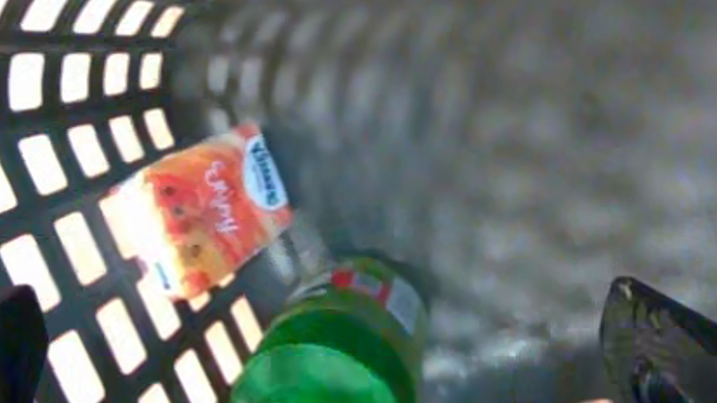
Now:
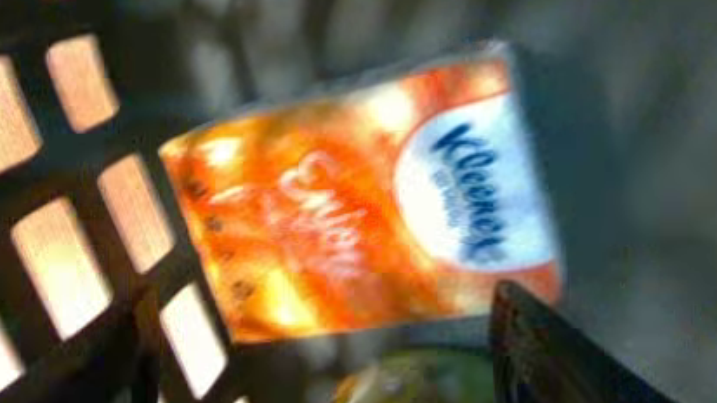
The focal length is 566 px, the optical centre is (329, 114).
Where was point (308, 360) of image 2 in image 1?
[281, 279]
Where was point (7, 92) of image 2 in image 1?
[130, 131]
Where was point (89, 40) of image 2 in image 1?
[159, 111]
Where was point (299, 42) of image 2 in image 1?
[259, 103]
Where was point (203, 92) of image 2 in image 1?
[214, 134]
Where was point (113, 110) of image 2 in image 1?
[172, 143]
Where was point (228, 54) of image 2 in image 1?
[225, 113]
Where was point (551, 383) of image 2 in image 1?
on the gripper
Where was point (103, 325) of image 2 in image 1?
on the gripper
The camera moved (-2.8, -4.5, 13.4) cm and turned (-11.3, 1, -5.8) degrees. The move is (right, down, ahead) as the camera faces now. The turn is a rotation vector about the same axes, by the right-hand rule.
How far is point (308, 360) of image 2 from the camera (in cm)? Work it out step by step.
In image 1: (281, 279)
Lens distortion: small
Without the rotation = (281, 279) rotated by (11.3, -1, 5.8) degrees = (263, 157)
Parallax in y = 157 - 360 = -203 px
Pixels from centre = 157 - 114 = 43 px
Depth = (focal length · move down - pixels from centre · move ahead) / parallax = (566 · (-4.5) - 43 · 13.4) / (-203) = (-2547 - 576.2) / (-203) = -3123.2 / (-203) = 15.4 cm
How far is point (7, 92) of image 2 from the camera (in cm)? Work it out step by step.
In image 1: (130, 131)
Lens distortion: small
Without the rotation = (130, 131) rotated by (11.3, -1, 5.8) degrees = (120, -3)
Parallax in x = 120 - 7 = 113 px
Pixels from centre = 120 - 329 = -209 px
Depth = (focal length · move right - pixels from centre · move ahead) / parallax = (566 · (-2.8) - (-209) · 13.4) / 113 = (-1584.8 - (-2800.6)) / 113 = 1215.8 / 113 = 10.8 cm
